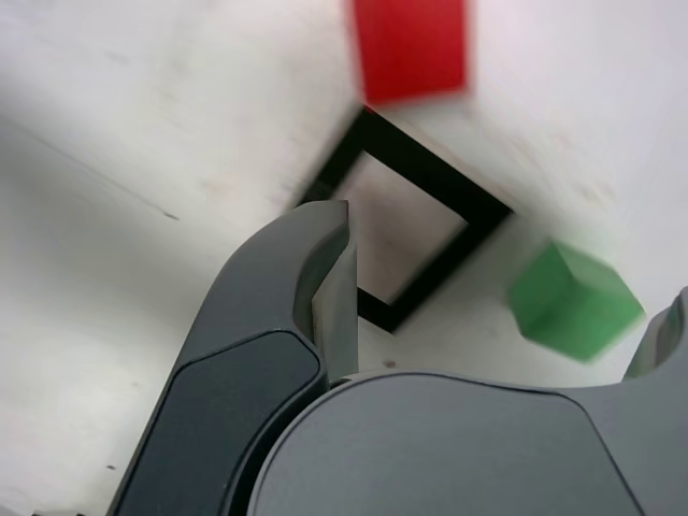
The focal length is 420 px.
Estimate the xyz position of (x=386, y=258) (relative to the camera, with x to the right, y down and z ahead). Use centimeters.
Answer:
(2.5, 0.0, 23.2)

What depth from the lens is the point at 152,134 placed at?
0.206 meters

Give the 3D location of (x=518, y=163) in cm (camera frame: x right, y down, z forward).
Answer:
(8.4, -4.5, 19.7)

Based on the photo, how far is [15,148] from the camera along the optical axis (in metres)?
0.217

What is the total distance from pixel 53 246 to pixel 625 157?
0.312m

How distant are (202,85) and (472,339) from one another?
0.671 ft

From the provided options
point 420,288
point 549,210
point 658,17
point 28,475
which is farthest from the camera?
point 28,475

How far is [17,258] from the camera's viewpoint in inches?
10.19

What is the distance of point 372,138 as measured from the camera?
0.196 meters

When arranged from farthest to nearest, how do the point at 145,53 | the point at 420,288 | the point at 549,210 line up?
the point at 420,288 > the point at 549,210 > the point at 145,53

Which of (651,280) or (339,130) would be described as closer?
(339,130)

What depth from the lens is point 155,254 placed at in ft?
0.811

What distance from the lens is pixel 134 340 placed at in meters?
0.290

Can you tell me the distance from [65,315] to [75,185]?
0.107m

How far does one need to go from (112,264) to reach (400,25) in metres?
0.210

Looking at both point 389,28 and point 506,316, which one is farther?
point 506,316

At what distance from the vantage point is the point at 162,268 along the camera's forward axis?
25.2 cm

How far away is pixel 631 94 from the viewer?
6.92 inches

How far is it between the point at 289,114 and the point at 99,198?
0.119m

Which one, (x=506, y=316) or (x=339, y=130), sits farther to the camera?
(x=506, y=316)

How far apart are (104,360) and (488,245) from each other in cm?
27.7

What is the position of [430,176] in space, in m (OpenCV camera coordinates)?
(0.044, -0.040, 0.204)

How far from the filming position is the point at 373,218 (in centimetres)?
21.9
